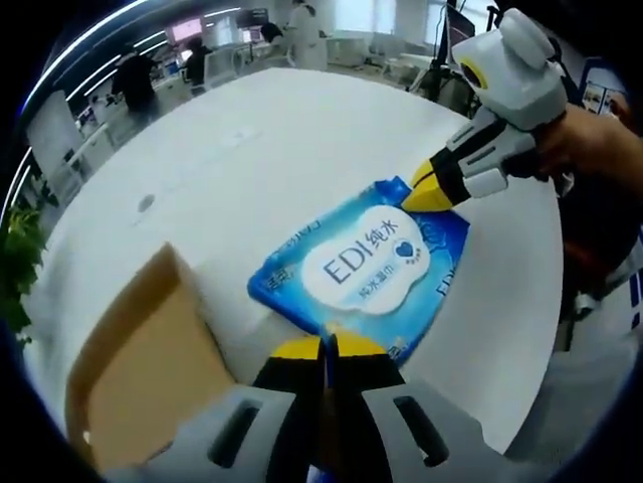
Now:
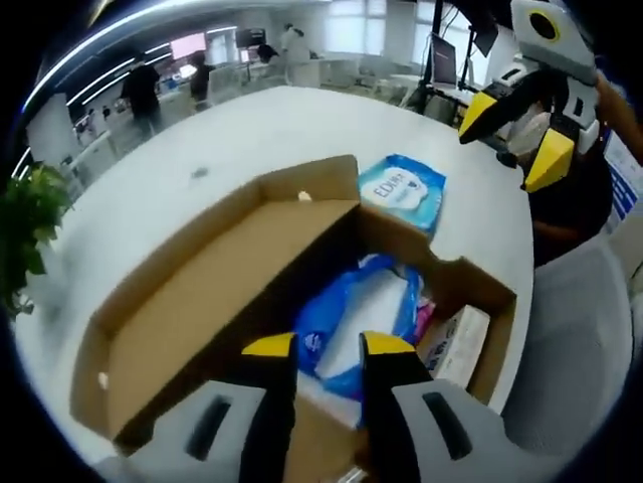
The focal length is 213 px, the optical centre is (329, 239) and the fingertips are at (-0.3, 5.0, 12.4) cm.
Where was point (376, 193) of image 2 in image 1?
[327, 274]
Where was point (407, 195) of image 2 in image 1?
[387, 280]
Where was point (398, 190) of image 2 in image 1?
[373, 265]
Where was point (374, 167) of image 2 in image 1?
[346, 205]
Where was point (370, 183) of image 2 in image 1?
[325, 246]
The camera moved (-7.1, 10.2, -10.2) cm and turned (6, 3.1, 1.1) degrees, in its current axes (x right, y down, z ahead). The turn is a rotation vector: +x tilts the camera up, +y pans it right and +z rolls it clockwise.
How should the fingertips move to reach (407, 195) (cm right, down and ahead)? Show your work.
Match in image 1: (387, 280)
Lens distortion: small
Without the rotation = (387, 280) rotated by (-6, -3.1, -1.1) degrees = (377, 302)
Disparity in y = 302 - 195 = 107 px
Pixels from centre = 302 - 239 = 63 px
Depth = (focal length × move down - pixels from centre × move ahead) / disparity = (213 × 10.2 - 63 × (-10.2)) / 107 = (2172.6 - (-642.6)) / 107 = 2815.2 / 107 = 26.3 cm
Right of the camera ≈ 10.3 cm
Down from the camera ≈ -5.8 cm
Offset = (right, down, depth) - fingertips = (10.3, -5.8, 26.3) - (-0.3, 5.0, 12.4) = (10.6, -10.8, 13.9) cm
Would the fingertips close on that exact spot? no
